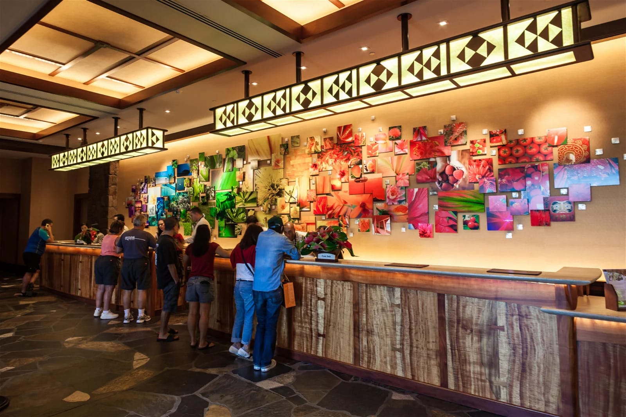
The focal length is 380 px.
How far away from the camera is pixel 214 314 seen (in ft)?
17.6

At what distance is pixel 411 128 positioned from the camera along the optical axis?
19.0 feet

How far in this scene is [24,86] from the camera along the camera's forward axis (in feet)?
20.1

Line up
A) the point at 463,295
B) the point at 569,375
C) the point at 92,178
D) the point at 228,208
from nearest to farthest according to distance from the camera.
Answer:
the point at 569,375
the point at 463,295
the point at 228,208
the point at 92,178

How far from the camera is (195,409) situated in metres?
3.21

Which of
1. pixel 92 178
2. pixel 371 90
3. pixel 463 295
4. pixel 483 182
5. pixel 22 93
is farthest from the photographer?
pixel 92 178

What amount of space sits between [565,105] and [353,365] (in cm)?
395

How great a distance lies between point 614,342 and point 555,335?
348mm

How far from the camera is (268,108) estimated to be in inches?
201

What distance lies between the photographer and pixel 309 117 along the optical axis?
16.4 ft

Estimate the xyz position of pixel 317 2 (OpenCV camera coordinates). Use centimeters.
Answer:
(5, -231, 424)

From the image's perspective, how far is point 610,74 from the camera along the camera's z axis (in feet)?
14.2

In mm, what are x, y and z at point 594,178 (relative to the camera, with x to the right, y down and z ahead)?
(3236, -344, 4344)

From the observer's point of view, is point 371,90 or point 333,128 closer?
point 371,90

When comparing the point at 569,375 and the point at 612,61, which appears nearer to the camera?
the point at 569,375

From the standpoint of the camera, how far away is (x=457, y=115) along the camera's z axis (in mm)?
5359

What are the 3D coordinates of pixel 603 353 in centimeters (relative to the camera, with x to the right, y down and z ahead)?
(206, 102, 268)

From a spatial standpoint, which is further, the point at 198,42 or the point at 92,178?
the point at 92,178

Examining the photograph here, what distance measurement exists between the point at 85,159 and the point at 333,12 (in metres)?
6.63

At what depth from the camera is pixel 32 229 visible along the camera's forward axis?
40.9 ft

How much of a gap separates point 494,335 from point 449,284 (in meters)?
0.53

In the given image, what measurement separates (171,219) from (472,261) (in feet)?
13.4

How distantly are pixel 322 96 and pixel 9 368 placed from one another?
4682 millimetres
